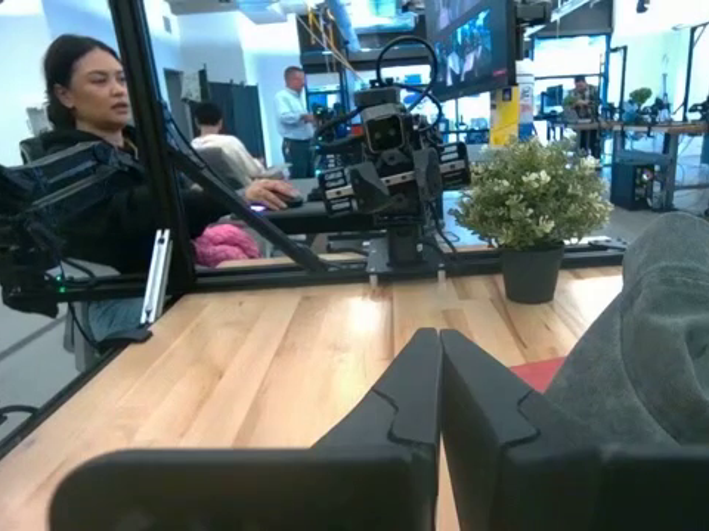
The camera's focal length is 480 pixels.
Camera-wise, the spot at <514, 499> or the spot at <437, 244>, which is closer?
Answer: The spot at <514, 499>, by the look of it.
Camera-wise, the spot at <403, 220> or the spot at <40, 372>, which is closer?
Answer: The spot at <403, 220>, by the look of it.
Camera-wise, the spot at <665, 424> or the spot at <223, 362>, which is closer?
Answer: The spot at <665, 424>, by the look of it.
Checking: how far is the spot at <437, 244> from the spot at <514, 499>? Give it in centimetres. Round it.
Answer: Around 75 centimetres, point to point.
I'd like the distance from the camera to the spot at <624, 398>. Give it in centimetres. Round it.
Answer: Around 25 centimetres.
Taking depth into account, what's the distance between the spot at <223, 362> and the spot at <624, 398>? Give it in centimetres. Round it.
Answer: My estimate is 43 centimetres.
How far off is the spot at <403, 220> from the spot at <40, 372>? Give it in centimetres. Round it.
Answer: Close to 224 centimetres.
